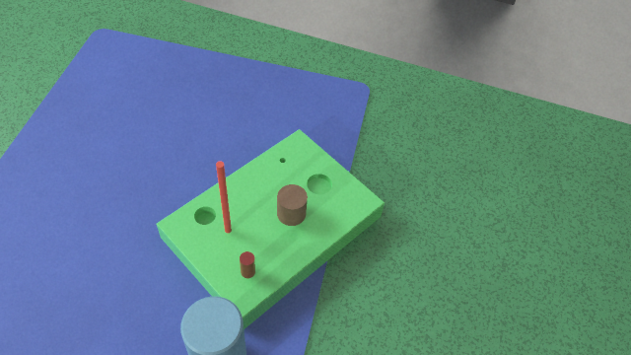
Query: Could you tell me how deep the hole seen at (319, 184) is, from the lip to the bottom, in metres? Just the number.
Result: 0.005
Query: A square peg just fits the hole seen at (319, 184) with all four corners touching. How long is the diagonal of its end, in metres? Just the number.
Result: 0.017
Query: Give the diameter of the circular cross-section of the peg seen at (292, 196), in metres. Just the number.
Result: 0.018
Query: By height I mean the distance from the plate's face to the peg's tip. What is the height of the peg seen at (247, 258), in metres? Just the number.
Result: 0.017
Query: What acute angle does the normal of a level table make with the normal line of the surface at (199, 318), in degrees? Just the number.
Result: 0
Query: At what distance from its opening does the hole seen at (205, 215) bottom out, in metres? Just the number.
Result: 0.008
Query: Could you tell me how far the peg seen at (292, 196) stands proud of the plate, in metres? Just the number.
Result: 0.019
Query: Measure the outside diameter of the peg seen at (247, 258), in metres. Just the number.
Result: 0.009
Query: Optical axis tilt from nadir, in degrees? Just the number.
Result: 36
